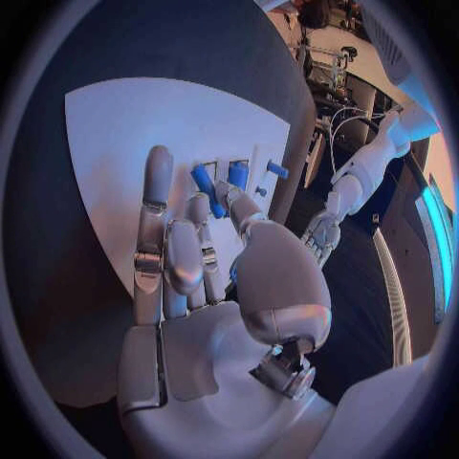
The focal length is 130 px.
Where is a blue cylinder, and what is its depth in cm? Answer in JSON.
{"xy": [238, 172], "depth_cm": 15.1}
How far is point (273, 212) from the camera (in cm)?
43.0
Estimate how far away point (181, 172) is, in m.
0.125
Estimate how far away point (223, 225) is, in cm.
22.4
